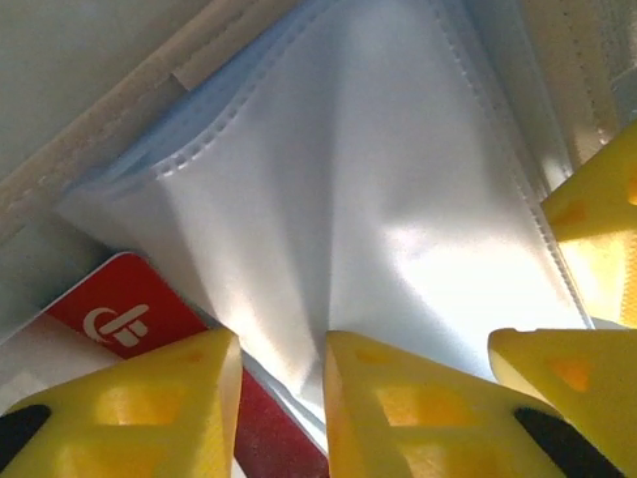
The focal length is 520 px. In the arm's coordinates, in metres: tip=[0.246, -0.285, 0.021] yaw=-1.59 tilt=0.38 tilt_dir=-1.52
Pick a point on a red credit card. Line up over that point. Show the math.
Red credit card: pixel (115, 321)
Going straight down, the gripper lands at: (279, 354)
Gap right in the picture: about -0.026 m
Gap up in the picture: about 0.014 m
Picture right, in the arm's axes = (cos(yaw), sin(yaw)) = (cos(-1.59), sin(-1.59)) = (-0.019, -1.000)
Picture up, in the arm's axes = (-sin(yaw), cos(yaw)) = (1.000, -0.019)
Move = gap right * picture right + gap up * picture up = -0.026 * (-0.019, -1.000) + 0.014 * (1.000, -0.019) = (0.014, 0.026) m
Goal = tip + move = (0.246, -0.285) + (0.014, 0.026) = (0.260, -0.259) m
Length of the move = sqrt(0.014^2 + 0.026^2) = 0.030 m
Lined up already (within 0.02 m)? 0.030 >= 0.02, so no
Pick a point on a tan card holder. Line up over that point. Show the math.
Tan card holder: pixel (259, 1)
Going straight down, the gripper lands at: (279, 354)
Gap right in the picture: about -0.001 m
Gap up in the picture: about 0.061 m
Picture right, in the arm's axes = (cos(yaw), sin(yaw)) = (cos(-1.59), sin(-1.59)) = (-0.019, -1.000)
Picture up, in the arm's axes = (-sin(yaw), cos(yaw)) = (1.000, -0.019)
Move = gap right * picture right + gap up * picture up = -0.001 * (-0.019, -1.000) + 0.061 * (1.000, -0.019) = (0.061, 0.000) m
Goal = tip + move = (0.246, -0.285) + (0.061, 0.000) = (0.307, -0.285) m
Length of the move = sqrt(0.061^2 + 0.000^2) = 0.061 m
Lined up already (within 0.02 m)? 0.061 >= 0.02, so no
